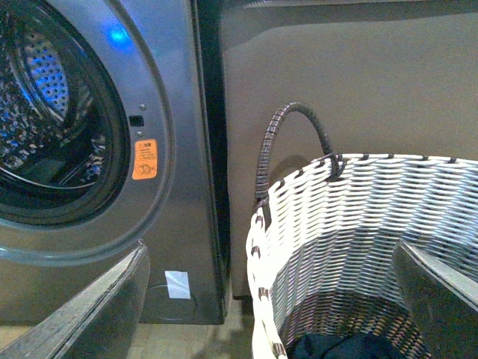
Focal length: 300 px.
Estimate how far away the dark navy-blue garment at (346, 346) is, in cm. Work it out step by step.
Actual span ≈ 17.1 cm
Edges: (291, 346), (391, 346)
Span in the image = 391 - 291 = 100 px
Distance from the camera = focal length × actual span / span in the image = 300 × 17.1 / 100 = 51.3 cm
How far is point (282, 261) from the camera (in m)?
0.37
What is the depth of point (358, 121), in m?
0.40
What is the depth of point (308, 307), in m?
0.51
